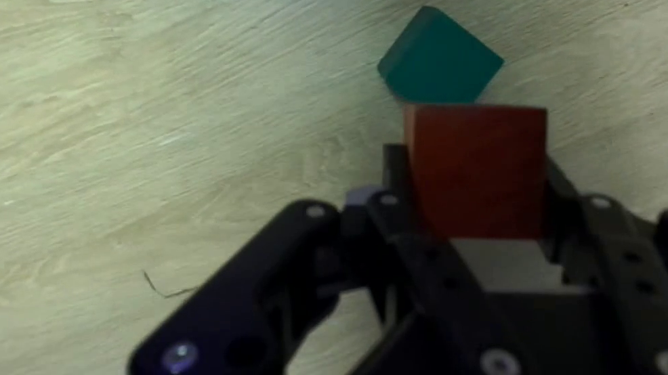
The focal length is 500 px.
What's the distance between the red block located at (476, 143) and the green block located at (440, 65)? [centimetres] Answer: about 13.1 cm
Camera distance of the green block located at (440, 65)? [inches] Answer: about 10.6 in
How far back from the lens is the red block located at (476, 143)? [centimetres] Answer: about 14.6 cm
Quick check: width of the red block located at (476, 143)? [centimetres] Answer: about 3.8 cm
